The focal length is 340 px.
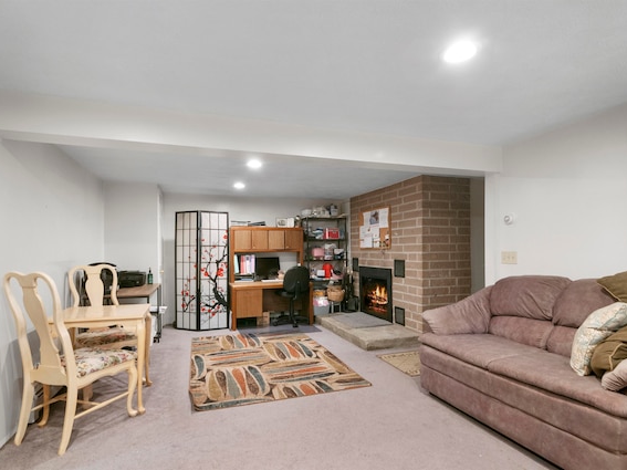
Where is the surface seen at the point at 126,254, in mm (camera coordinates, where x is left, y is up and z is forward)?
(2713, -289, 4843)

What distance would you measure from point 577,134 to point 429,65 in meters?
1.82

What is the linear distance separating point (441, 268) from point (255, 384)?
2.88m

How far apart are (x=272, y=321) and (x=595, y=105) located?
4.97 meters

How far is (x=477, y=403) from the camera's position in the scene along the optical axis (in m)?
2.40

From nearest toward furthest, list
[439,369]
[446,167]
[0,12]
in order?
[0,12] → [439,369] → [446,167]

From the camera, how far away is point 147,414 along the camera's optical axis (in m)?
2.59

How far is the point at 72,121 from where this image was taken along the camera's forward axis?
2.22m

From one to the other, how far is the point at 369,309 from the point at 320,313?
88 centimetres

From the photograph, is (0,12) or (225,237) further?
(225,237)

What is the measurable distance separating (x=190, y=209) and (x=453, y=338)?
4.64 meters

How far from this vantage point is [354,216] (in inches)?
249

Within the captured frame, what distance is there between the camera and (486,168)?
348 cm

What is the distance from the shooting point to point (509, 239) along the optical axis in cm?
345

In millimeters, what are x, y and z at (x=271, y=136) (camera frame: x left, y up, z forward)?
(342, 795, 2731)

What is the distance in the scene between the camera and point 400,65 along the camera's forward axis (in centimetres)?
188

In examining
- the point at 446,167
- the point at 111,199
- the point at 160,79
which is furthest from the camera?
the point at 111,199

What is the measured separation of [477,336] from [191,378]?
267 centimetres

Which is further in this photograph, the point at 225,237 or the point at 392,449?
the point at 225,237

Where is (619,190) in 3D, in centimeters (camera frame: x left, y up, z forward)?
(-226, 33, 256)

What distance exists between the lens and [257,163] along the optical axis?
3.66 metres

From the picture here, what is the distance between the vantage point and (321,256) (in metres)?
6.34

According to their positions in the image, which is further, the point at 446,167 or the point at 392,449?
the point at 446,167
